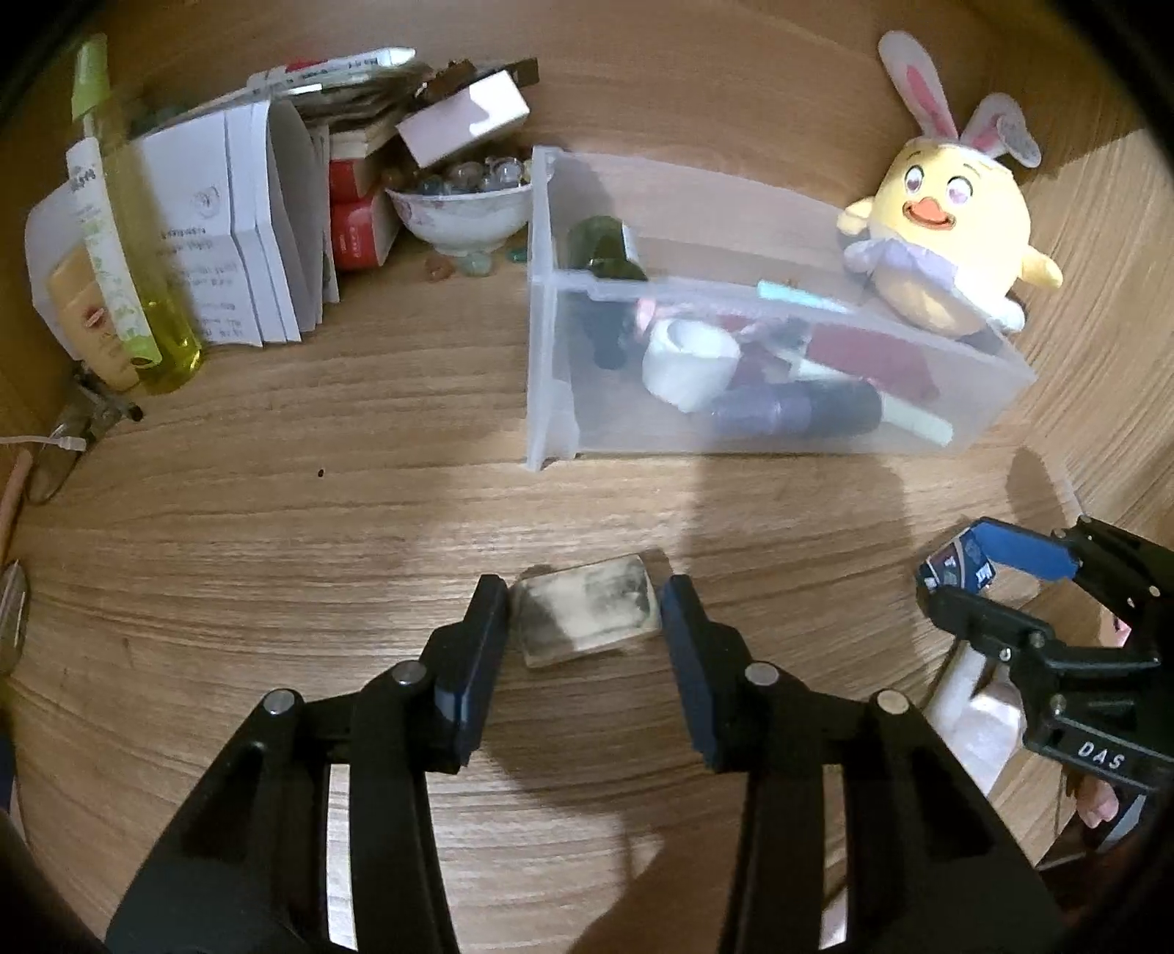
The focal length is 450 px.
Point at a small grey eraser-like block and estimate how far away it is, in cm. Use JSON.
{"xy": [593, 607], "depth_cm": 12.0}
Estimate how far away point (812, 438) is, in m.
0.18
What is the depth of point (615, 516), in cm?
15.7
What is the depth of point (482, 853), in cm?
8.6
